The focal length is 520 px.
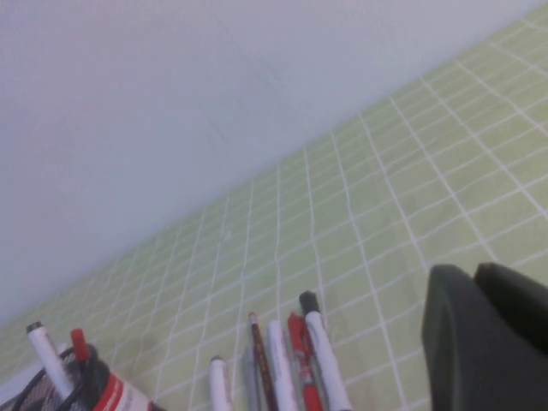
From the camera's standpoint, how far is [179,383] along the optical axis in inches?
19.63

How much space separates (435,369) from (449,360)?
0.52 inches

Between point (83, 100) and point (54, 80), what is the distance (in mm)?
47

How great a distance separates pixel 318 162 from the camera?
0.711 metres

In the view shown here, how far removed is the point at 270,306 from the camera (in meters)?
0.507

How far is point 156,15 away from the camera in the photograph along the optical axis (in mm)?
696

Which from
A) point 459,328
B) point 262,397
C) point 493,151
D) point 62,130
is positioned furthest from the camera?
point 62,130

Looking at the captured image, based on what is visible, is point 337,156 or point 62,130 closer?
point 337,156

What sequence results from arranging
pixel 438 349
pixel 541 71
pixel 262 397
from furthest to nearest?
pixel 541 71 > pixel 262 397 > pixel 438 349

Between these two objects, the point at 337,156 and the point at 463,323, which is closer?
the point at 463,323

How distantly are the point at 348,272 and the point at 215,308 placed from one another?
170 millimetres

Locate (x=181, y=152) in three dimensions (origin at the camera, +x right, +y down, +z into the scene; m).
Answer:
(-0.134, -0.091, 0.803)

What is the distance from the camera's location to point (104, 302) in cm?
78.1

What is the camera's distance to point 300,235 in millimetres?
580

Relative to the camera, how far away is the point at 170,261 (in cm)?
75.3

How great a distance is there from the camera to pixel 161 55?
2.373ft

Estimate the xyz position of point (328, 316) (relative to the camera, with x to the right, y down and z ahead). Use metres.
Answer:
(0.052, 0.090, 0.441)

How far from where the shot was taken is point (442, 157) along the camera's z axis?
532mm

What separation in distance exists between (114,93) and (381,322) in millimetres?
535

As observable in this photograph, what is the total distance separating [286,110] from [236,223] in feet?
0.612

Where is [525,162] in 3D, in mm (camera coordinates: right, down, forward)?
(221, -42, 448)

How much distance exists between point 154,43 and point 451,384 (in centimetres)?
69.6

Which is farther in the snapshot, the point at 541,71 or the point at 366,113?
the point at 366,113
